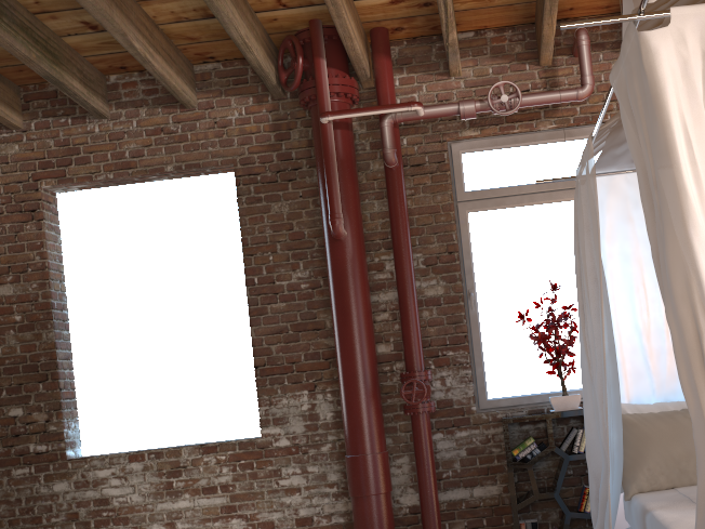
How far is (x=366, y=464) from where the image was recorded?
584 centimetres

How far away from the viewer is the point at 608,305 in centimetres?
428

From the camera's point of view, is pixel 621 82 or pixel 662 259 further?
pixel 621 82

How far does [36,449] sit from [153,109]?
2360mm

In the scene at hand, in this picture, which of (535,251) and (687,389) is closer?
(687,389)

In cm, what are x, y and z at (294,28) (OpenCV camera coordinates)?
(-35, -145, 617)

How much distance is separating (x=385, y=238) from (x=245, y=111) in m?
1.25

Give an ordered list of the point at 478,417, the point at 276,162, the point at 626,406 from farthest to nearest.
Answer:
the point at 276,162 > the point at 478,417 > the point at 626,406

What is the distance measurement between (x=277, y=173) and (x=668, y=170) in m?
4.10

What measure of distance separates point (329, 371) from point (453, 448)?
956mm

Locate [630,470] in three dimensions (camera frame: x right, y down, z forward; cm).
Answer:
(132, 97, 435)

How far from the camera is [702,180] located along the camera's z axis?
2.58 m

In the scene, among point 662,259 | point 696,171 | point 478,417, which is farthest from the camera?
point 478,417

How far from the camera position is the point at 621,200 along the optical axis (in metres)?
4.82

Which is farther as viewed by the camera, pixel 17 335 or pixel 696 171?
pixel 17 335

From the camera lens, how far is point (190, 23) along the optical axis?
601 centimetres

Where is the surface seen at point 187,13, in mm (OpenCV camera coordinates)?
(-945, -1446, 5880)

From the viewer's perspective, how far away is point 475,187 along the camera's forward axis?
6.34m

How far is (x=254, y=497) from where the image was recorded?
6.24m

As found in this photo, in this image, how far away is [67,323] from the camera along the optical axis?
22.3 ft

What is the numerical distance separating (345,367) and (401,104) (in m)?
1.63

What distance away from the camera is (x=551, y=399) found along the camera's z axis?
226 inches

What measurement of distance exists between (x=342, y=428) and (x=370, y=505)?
0.60 meters
